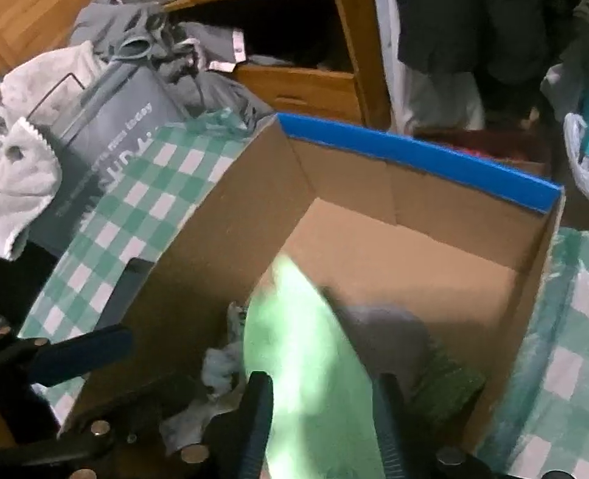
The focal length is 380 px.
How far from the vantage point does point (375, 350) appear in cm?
24.8

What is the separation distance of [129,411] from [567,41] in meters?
0.569

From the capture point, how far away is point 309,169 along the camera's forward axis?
13.45 inches

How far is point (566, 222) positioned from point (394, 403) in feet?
1.945

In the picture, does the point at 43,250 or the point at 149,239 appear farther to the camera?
the point at 43,250

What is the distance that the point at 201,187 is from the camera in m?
0.456

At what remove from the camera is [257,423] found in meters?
0.093

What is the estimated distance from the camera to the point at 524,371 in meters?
0.222

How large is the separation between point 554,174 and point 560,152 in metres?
0.054

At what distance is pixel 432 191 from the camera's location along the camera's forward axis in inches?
10.20

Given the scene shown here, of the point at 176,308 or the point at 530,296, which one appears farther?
the point at 176,308

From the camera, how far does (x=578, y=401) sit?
0.646 ft

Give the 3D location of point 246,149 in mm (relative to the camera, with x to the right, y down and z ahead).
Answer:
(-38, -71, 287)

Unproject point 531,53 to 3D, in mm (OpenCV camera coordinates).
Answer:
(306, -264, 386)

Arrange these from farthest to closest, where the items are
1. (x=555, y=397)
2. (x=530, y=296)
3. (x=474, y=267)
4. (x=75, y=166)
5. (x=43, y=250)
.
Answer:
(x=43, y=250), (x=75, y=166), (x=474, y=267), (x=555, y=397), (x=530, y=296)

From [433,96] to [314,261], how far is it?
50.4 cm

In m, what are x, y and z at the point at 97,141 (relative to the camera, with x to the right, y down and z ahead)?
(-0.302, -0.158, 0.510)

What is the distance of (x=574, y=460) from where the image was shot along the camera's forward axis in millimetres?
177

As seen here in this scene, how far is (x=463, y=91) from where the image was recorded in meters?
0.674

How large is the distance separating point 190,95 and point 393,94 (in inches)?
18.14

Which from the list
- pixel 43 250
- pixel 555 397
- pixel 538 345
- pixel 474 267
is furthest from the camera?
pixel 43 250

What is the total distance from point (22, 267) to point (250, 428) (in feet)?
2.225

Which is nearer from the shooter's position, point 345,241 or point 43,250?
point 345,241
